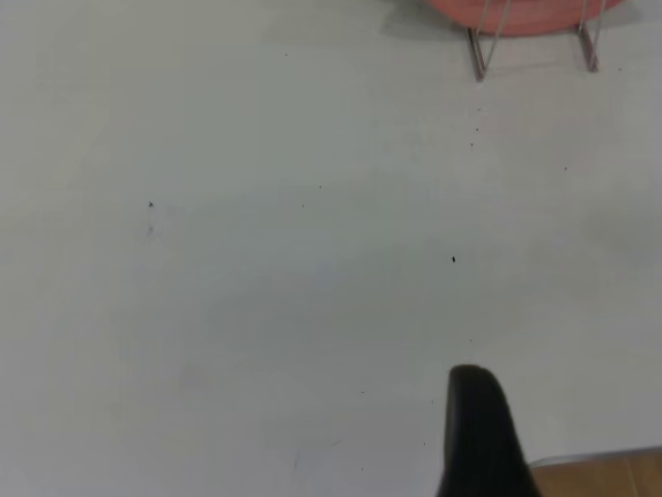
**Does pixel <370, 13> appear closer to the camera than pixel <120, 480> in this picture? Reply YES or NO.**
NO

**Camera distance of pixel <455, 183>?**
roughly 0.496 m

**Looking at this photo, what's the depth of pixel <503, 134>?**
roughly 0.512 m

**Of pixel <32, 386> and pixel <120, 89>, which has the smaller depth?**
pixel <32, 386>

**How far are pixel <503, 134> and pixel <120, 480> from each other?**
roughly 0.343 m

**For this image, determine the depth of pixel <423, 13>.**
roughly 0.570 m

